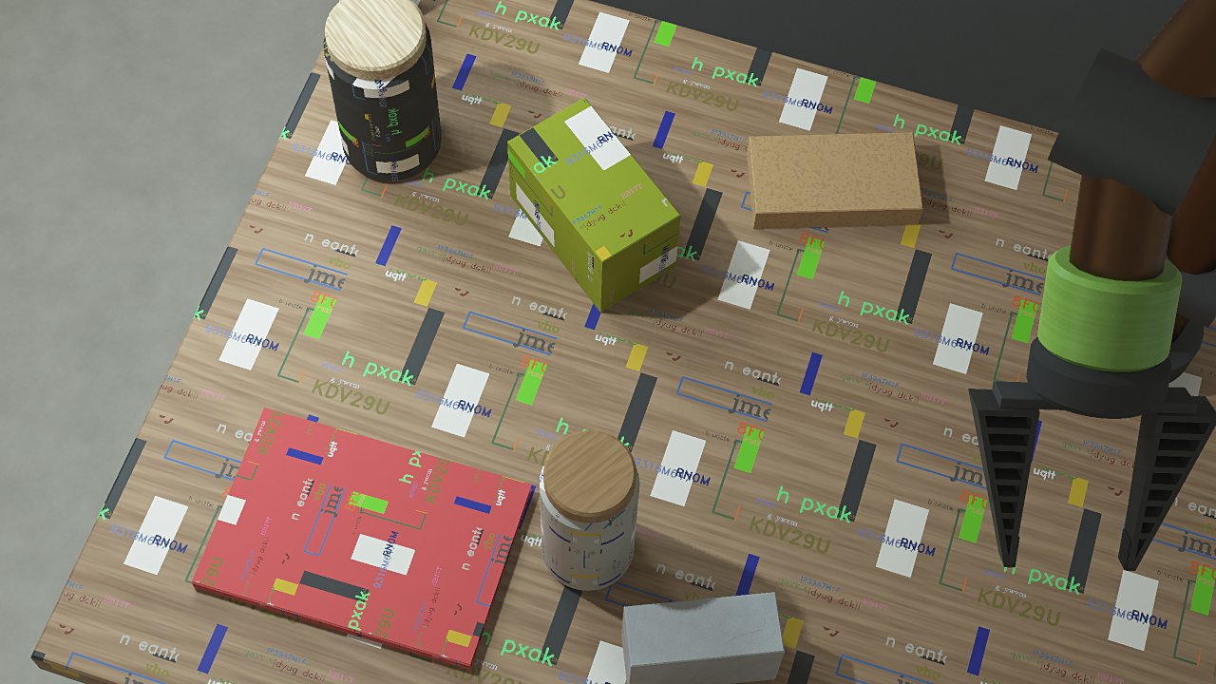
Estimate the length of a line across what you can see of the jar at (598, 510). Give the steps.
Actual size ≈ 6.1 cm
Edges: (541, 510), (636, 510)
Apparent size = 636 − 541 = 95 px
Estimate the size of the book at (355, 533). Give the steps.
Actual size ≈ 20.1 cm
Edges: (228, 495), (501, 577)
Apparent size = √((501 − 228)² + (577 − 495)²) = 285 px
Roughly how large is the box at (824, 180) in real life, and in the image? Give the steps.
Actual size ≈ 12.9 cm
Edges: (749, 182), (918, 178)
Apparent size = √((918 − 749)² + (182 − 178)²) = 169 px
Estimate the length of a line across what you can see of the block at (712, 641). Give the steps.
Actual size ≈ 10.4 cm
Edges: (623, 650), (781, 635)
Apparent size = √((781 − 623)² + (650 − 635)²) = 159 px
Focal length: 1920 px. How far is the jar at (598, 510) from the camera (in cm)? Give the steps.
Distance from the camera = focal length × actual size ÷ apparent size = 1920 × 6.1 ÷ 95 = 123.3 cm
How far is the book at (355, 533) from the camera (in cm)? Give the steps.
Distance from the camera = focal length × actual size ÷ apparent size = 1920 × 20.1 ÷ 285 = 135.4 cm
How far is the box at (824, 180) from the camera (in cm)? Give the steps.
Distance from the camera = focal length × actual size ÷ apparent size = 1920 × 12.9 ÷ 169 = 146.6 cm
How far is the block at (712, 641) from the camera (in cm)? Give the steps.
Distance from the camera = focal length × actual size ÷ apparent size = 1920 × 10.4 ÷ 159 = 125.6 cm
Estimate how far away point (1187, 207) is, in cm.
125.8
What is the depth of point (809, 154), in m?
1.463
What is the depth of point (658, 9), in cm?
210.3
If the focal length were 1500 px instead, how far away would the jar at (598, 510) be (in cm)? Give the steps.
Distance from the camera = focal length × actual size ÷ apparent size = 1500 × 6.1 ÷ 95 = 96.3 cm
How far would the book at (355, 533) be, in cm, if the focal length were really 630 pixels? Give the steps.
Distance from the camera = focal length × actual size ÷ apparent size = 630 × 20.1 ÷ 285 = 44.4 cm
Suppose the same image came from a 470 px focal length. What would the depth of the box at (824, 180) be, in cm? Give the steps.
Distance from the camera = focal length × actual size ÷ apparent size = 470 × 12.9 ÷ 169 = 35.9 cm
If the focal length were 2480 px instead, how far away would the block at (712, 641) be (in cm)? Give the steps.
Distance from the camera = focal length × actual size ÷ apparent size = 2480 × 10.4 ÷ 159 = 162.2 cm
